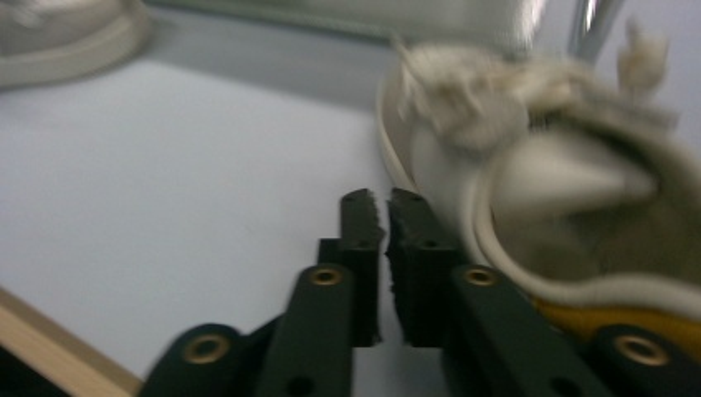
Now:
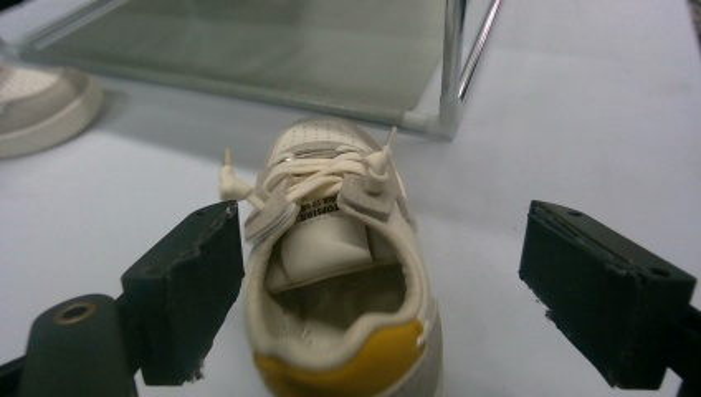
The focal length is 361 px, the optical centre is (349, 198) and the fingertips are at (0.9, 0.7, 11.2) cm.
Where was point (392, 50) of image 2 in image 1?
out of view
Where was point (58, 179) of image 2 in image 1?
[106, 109]
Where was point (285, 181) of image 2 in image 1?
[490, 81]
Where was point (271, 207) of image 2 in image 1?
[497, 110]
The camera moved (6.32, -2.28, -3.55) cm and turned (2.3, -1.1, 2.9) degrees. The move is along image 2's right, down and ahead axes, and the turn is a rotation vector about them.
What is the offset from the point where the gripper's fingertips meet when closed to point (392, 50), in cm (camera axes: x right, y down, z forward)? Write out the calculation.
In image 1: out of view, so can't triangulate
Depth by eye ~ 30.7 cm
Right of the camera = (x - centre x) * depth / focal length = (392 - 349) * 30.7 / 361 = 3.7 cm
Down from the camera = (y - centre y) * depth / focal length = (50 - 198) * 30.7 / 361 = -12.6 cm
Offset = (right, down, depth) - fingertips = (3.7, -12.6, 30.7) - (0.9, 0.7, 11.2) = (2.8, -13.3, 19.5) cm
If I closed now, would that point be between the fingertips? no
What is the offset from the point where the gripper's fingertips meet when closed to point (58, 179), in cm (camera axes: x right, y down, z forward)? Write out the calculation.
In image 1: (106, 109)
Lens distortion: small
Without the rotation = (106, 109) rotated by (-2.3, 1.1, -2.9) degrees = (114, 137)
Parallax in x = 114 - 58 = 56 px
Pixels from centre = 114 - 349 = -235 px
Depth = (focal length * move right - pixels from centre * move ahead) / parallax = (361 * 6.32 - (-235) * (-3.55)) / 56 = (2281.52 - 834.25) / 56 = 1447.27 / 56 = 25.8 cm
Right of the camera ~ -21.1 cm
Down from the camera ~ -1.4 cm
Offset = (right, down, depth) - fingertips = (-21.1, -1.4, 25.8) - (0.9, 0.7, 11.2) = (-22.0, -2.1, 14.6) cm
If I closed now, would that point be between the fingertips? no
